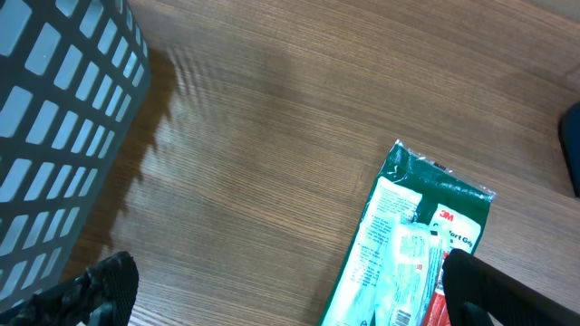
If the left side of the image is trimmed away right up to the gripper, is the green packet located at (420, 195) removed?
no
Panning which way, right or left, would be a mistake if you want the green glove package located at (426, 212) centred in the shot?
left
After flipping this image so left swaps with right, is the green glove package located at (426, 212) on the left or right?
left
